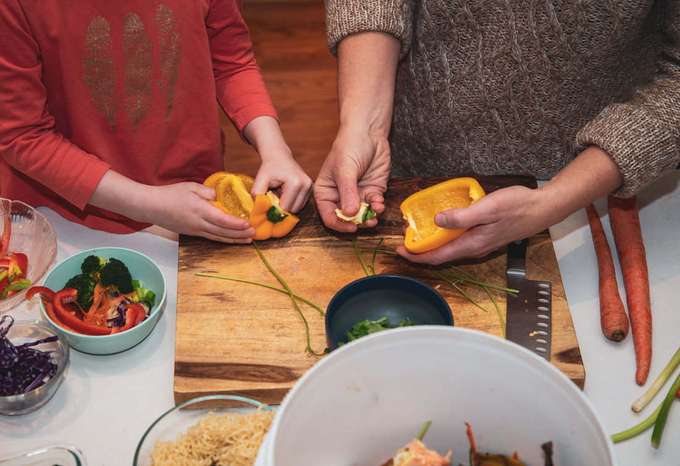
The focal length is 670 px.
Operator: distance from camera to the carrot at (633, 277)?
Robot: 29.6 in.
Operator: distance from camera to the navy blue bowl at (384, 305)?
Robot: 28.1 in.
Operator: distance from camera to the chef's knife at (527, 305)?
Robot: 28.6 in.
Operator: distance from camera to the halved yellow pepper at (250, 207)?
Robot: 31.2 in.
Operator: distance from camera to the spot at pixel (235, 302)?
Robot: 29.0 in.
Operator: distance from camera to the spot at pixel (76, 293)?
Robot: 26.5 in.
